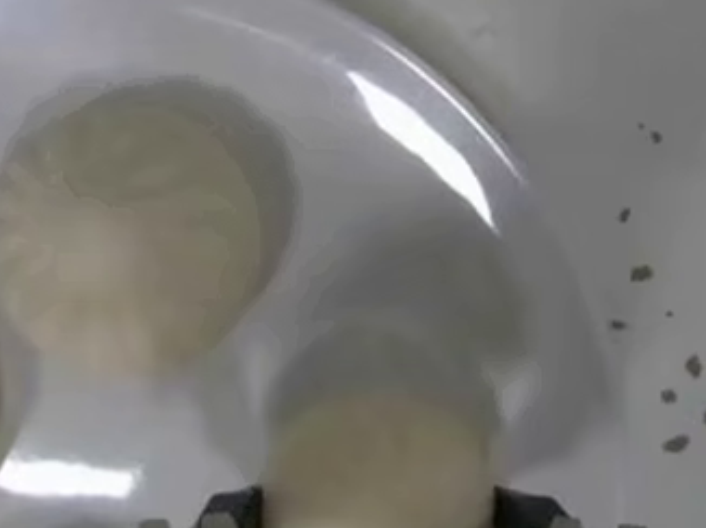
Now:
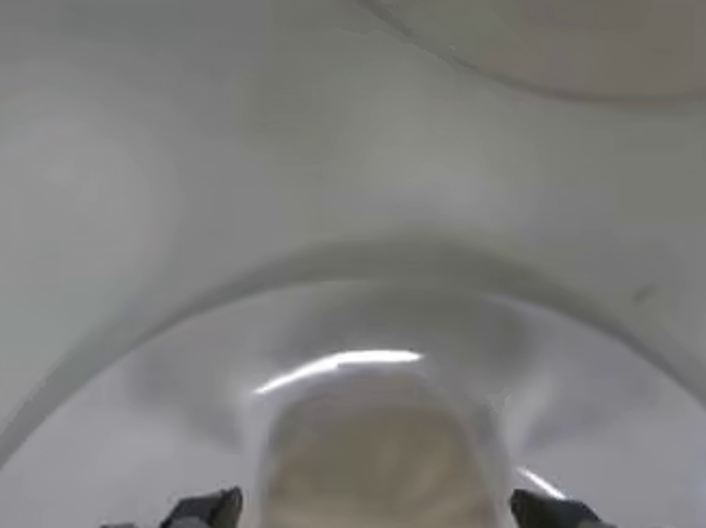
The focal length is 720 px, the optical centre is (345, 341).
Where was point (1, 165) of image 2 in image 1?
out of view
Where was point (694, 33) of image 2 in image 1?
out of view
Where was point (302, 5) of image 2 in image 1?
out of view
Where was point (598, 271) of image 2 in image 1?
[428, 4]
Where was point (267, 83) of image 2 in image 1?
out of view
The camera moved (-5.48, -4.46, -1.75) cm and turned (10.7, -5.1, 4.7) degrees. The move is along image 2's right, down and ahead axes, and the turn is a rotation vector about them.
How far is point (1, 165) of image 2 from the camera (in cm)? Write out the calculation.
In image 1: out of view, so can't triangulate
Depth by eye ≈ 27.6 cm
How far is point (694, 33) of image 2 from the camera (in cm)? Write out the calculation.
In image 1: out of view, so can't triangulate
Depth by eye ≈ 29.4 cm
